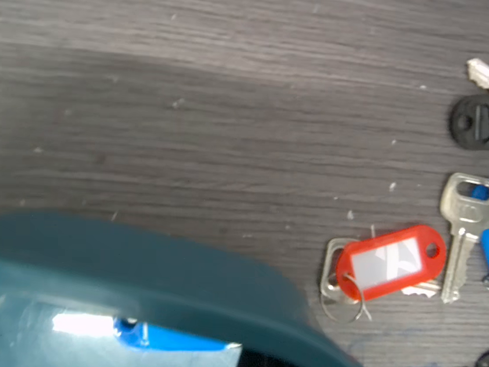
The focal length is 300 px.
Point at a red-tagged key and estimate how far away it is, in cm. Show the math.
Location: (400, 259)
Opposite edges: (336, 277), (445, 249)
Span in the image = √((445 - 336)² + (277 - 249)²) = 113 px
Actual span ≈ 4.8 cm
Distance = focal length × actual span / span in the image = 300 × 4.8 / 113 = 12.7 cm
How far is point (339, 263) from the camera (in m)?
0.119
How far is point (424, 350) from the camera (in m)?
0.127
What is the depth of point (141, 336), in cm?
10.8
